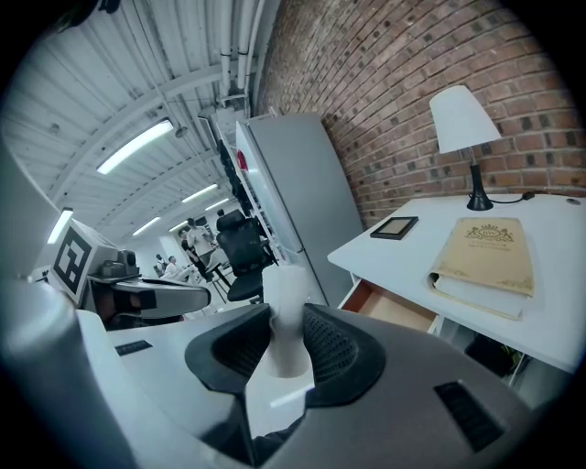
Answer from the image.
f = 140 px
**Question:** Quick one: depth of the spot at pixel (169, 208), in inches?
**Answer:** About 126.3 in.

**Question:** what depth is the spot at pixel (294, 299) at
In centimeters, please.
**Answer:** About 10.1 cm.

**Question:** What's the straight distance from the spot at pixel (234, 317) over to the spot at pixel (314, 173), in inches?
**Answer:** About 34.3 in.

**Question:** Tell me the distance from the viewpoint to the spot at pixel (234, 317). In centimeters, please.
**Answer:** About 7.7 cm.

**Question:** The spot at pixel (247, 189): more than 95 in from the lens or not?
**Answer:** No.

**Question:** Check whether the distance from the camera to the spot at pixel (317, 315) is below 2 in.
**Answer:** No.

